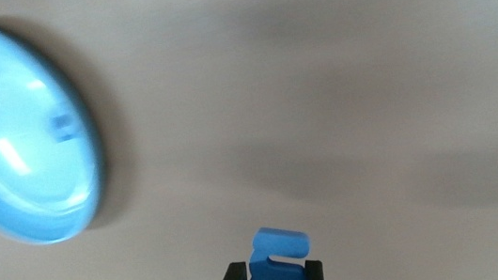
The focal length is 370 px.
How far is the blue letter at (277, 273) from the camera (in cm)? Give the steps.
Physical span ≈ 2.2 cm
Opposite edges: (249, 270), (304, 277)
Span in the image = √((304 - 249)² + (277 - 270)²) = 55 px
Distance from the camera = focal length × physical span / span in the image = 370 × 2.2 / 55 = 14.8 cm
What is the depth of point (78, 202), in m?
0.32
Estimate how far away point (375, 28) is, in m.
0.20
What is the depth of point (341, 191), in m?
0.24
